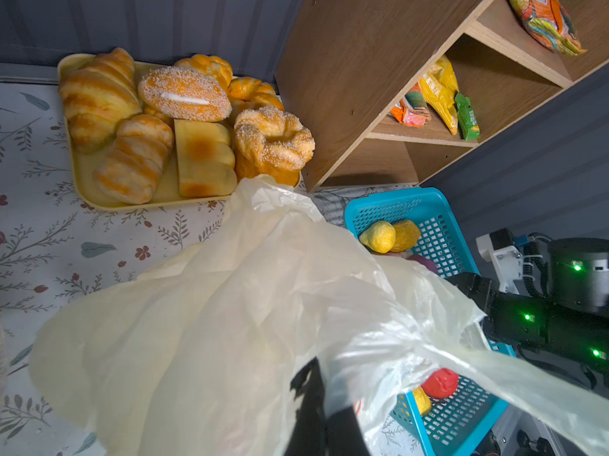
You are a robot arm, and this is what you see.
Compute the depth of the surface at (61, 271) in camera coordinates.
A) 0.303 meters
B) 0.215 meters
A
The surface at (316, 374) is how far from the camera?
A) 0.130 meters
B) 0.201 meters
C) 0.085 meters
C
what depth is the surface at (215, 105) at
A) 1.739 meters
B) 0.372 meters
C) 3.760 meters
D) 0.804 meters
B
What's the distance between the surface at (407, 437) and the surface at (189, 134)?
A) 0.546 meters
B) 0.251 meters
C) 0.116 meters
A
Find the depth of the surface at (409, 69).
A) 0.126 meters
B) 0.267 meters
B
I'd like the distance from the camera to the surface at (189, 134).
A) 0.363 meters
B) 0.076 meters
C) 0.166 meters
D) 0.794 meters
A
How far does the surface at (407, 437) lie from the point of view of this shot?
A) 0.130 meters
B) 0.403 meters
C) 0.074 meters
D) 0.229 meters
B
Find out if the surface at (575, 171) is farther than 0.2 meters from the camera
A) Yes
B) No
A
